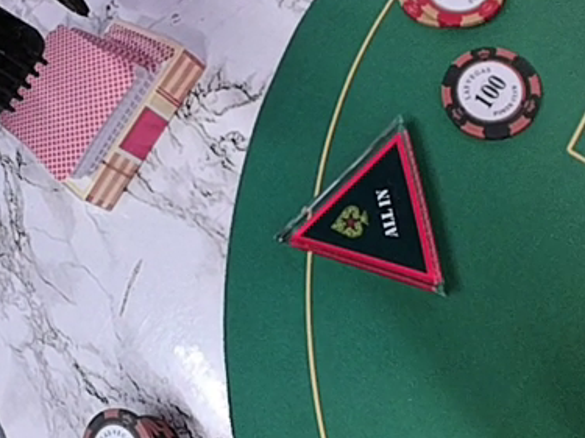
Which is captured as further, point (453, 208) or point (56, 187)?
point (56, 187)

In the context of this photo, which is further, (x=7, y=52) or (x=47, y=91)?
(x=47, y=91)

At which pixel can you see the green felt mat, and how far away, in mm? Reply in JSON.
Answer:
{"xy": [523, 392], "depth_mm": 169}

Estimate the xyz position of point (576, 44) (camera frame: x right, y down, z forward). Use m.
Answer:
(0.118, -0.070, 0.192)

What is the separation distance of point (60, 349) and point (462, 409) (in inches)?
7.74

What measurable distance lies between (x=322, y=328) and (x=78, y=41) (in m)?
0.191

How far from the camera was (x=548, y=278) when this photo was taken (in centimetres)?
17.7

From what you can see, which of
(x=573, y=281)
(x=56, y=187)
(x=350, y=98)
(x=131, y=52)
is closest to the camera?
(x=573, y=281)

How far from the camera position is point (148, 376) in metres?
0.229

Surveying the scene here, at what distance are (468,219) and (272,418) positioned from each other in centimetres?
10.7

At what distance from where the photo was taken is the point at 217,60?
0.863ft

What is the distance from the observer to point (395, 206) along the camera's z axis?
0.201 m

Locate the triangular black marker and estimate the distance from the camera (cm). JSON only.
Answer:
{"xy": [375, 212], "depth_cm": 20.4}

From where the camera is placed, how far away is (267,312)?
214 mm

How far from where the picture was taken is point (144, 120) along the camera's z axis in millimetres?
251

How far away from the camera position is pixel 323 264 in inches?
8.29

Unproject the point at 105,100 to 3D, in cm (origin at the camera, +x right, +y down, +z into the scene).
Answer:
(-8.5, -5.6, 23.4)

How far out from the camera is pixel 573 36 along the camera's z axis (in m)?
0.194

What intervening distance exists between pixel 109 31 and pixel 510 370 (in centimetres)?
25.4

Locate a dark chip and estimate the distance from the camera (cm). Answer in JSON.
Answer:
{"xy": [492, 92], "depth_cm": 19.9}
